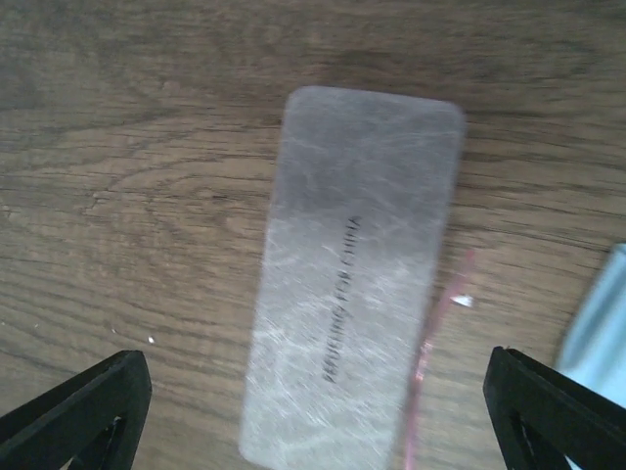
Operator: If I'm looking through this camera, how far away is the grey case near [352, 275]?
Robot: The estimated depth of the grey case near [352, 275] from the camera is 0.145 meters.
Operator: Determine the left-right offset of the grey case near [352, 275] from the fingertips.
Robot: With respect to the gripper tips, the lateral displacement of the grey case near [352, 275] is 0.013 meters right.
